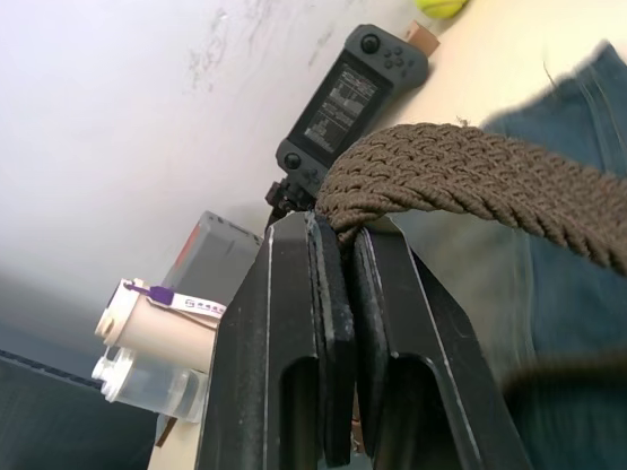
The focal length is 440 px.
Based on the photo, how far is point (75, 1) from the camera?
22.27 inches

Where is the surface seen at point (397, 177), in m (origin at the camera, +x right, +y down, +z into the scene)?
(0.015, -0.010, 0.080)

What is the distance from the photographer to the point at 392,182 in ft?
0.262

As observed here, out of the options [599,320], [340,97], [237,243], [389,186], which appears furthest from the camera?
[237,243]

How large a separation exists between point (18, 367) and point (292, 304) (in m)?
1.064

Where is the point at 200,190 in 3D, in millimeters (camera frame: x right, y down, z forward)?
(-185, -73, 719)

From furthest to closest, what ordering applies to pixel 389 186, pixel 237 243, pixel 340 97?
pixel 237 243 → pixel 340 97 → pixel 389 186

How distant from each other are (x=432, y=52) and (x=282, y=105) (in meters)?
0.222

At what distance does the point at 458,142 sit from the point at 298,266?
0.129ft

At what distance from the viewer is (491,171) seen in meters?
0.081

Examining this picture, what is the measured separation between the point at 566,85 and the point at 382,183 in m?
0.250

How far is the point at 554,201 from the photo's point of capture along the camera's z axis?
0.266 feet

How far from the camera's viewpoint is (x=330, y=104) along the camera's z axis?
528 millimetres

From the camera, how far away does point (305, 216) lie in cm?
8.4

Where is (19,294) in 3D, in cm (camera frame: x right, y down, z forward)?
(-59.5, 12.0, 88.6)

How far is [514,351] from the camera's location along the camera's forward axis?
22.5 centimetres

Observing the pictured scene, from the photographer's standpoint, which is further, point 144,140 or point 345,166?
point 144,140

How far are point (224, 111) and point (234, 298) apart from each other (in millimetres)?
618

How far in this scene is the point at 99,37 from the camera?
59.2 cm

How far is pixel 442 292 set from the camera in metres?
0.068

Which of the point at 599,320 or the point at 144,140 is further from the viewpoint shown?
the point at 144,140

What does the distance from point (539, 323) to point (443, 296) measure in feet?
0.586

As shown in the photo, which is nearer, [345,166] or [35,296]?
[345,166]
